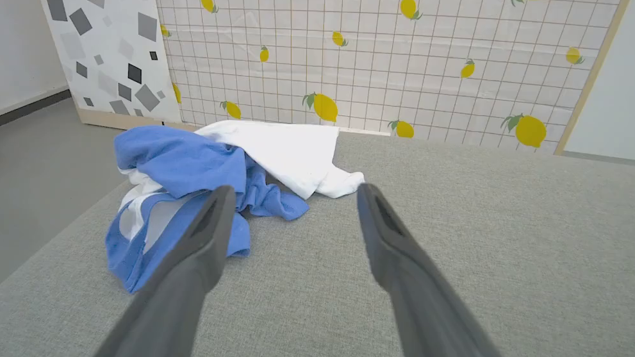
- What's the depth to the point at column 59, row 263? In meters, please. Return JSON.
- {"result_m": 0.278}
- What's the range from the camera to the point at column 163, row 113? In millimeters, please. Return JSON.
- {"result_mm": 1175}
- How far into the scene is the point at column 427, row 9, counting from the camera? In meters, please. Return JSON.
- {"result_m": 0.827}
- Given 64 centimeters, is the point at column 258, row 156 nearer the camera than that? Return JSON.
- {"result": true}
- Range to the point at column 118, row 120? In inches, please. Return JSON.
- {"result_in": 48.9}
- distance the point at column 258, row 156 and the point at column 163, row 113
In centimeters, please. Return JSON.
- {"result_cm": 103.4}
